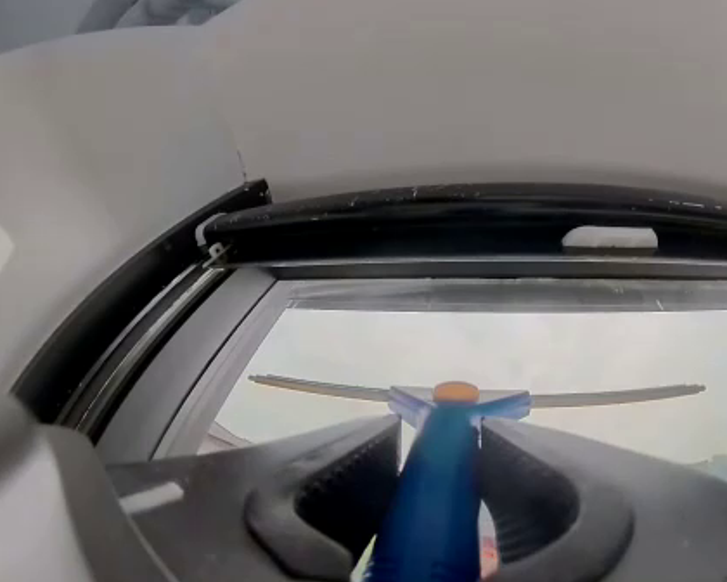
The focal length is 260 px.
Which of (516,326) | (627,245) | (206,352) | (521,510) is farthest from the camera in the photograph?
(206,352)

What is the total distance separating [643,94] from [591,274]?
0.739ft

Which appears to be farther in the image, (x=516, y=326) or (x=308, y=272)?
(x=308, y=272)

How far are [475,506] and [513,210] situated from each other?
17.8 centimetres

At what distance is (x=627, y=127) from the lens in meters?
0.167

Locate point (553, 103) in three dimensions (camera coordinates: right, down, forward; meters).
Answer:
(0.189, -0.210, 0.195)

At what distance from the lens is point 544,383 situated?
15.6 centimetres

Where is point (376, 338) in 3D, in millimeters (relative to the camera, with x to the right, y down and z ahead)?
(11, 43, 238)

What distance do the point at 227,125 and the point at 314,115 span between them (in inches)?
5.97

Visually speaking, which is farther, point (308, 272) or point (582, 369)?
point (308, 272)

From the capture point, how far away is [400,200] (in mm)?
199

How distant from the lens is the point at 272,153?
1.195ft

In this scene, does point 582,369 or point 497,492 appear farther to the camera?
point 582,369

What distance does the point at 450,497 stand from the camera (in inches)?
2.94

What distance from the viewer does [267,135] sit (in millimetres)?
348

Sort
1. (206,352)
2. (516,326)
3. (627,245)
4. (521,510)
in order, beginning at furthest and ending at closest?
(206,352), (516,326), (627,245), (521,510)

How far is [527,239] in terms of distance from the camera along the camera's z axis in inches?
6.28

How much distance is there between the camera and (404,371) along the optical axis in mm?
202

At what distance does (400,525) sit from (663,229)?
251 mm

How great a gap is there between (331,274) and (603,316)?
0.306 m

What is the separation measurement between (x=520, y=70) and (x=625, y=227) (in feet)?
0.670

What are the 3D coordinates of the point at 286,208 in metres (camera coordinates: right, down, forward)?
(-0.075, -0.077, 0.251)

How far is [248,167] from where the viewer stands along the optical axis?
0.393 metres
